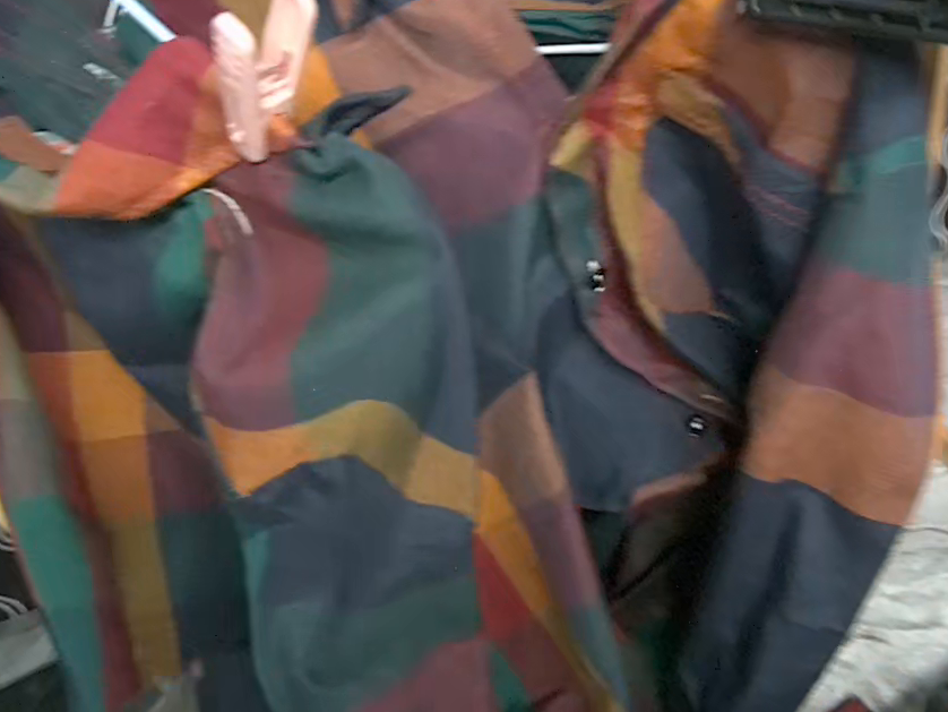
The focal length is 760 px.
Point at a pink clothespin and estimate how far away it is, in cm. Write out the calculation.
Location: (259, 69)
Edges: (212, 19), (307, 49)
Size in the image = √((307 − 212)² + (49 − 19)²) = 100 px
Actual size ≈ 3.0 cm
Depth = focal length × actual size ÷ size in the image = 760 × 3.0 ÷ 100 = 22.8 cm
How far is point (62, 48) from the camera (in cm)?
31.8
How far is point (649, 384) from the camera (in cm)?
39.7
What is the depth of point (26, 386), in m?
0.37
